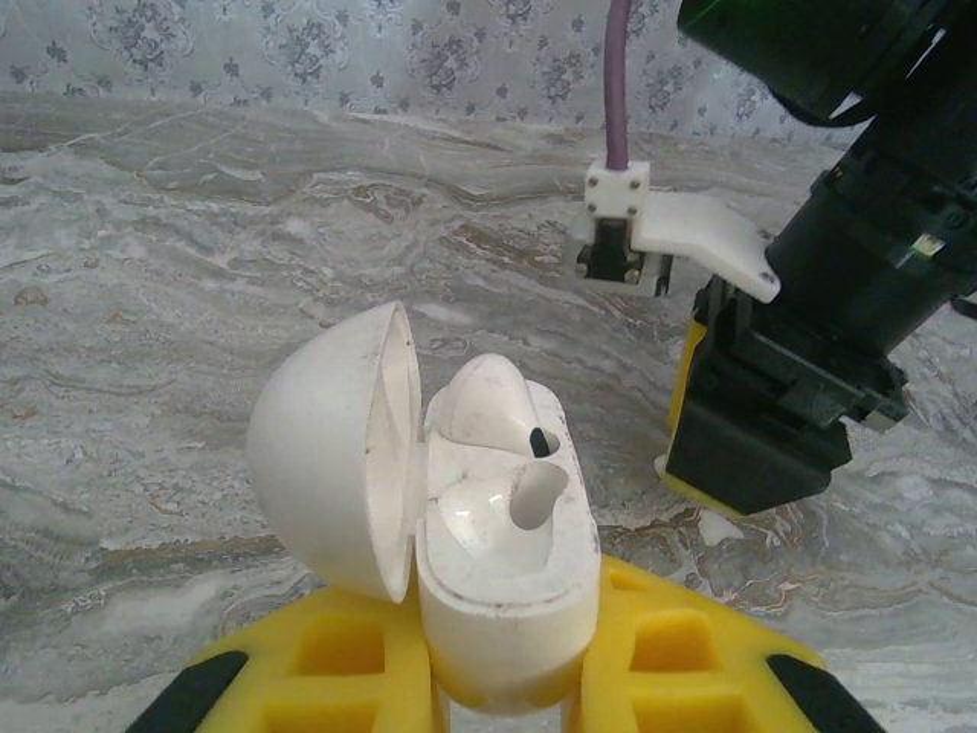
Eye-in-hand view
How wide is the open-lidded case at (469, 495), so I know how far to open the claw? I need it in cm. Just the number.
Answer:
4.5
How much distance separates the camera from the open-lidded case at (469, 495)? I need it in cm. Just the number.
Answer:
7.1
